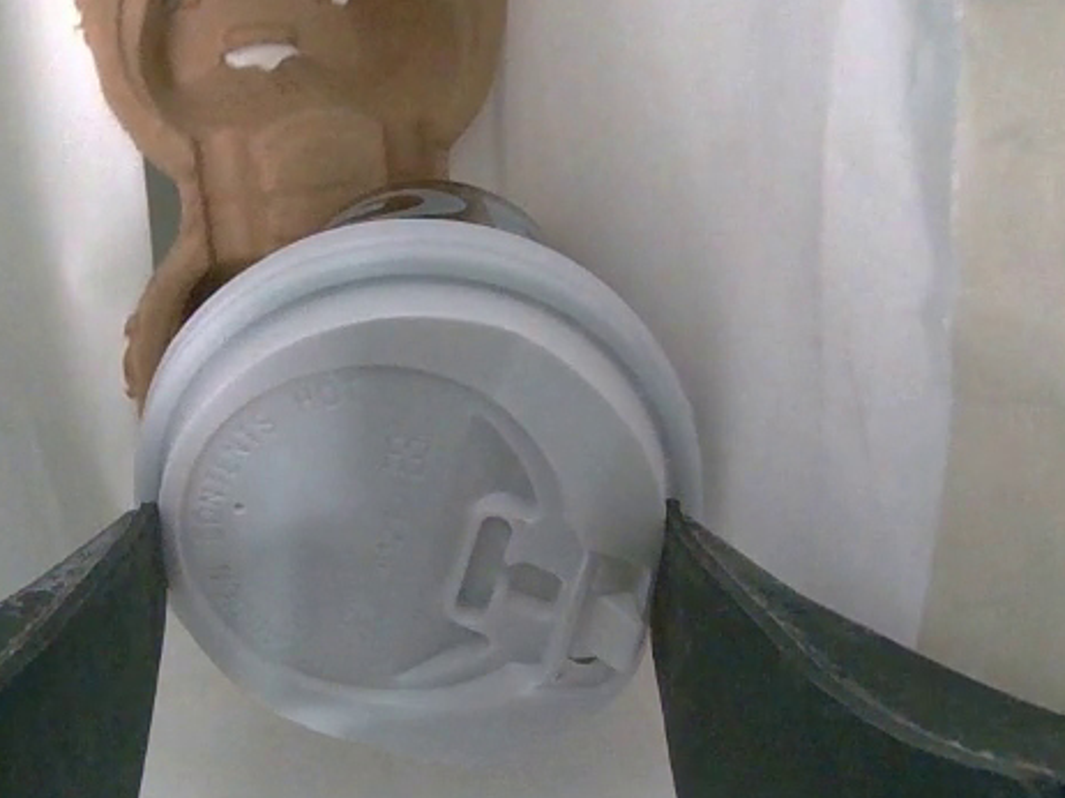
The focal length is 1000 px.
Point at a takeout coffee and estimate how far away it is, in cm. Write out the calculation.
Location: (390, 462)
Edge pixels: (186, 624), (661, 351)
Apparent span = √((661 - 186)² + (624 - 351)²) = 548 px
Physical span ≈ 8.2 cm
Depth = focal length · physical span / apparent span = 1000 · 8.2 / 548 = 15.0 cm
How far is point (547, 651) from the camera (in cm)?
14.9
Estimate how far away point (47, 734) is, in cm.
9.5
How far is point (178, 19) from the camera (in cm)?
20.7
